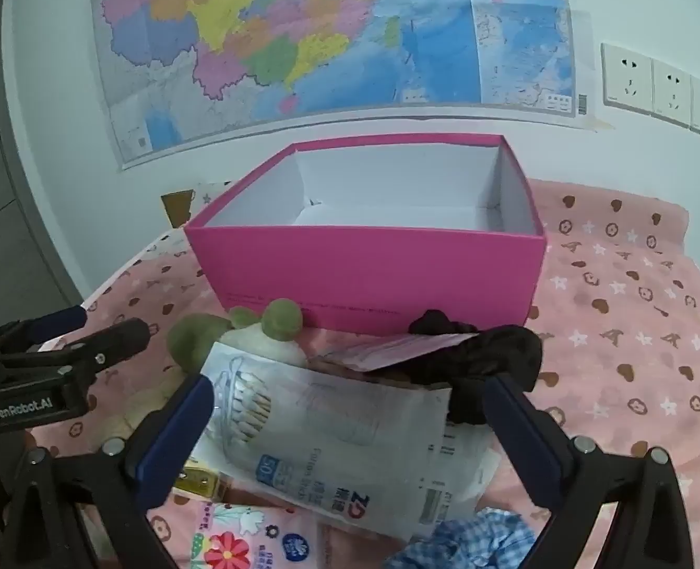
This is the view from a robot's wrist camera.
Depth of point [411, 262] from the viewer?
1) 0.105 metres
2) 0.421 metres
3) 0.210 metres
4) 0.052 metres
3)
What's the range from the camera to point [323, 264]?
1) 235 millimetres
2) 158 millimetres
1)
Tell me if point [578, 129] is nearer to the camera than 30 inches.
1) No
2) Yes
2)
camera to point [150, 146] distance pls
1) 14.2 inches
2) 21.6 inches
2)
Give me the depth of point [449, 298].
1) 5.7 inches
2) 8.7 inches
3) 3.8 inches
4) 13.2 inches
2)
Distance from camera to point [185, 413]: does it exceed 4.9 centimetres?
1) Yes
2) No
1)
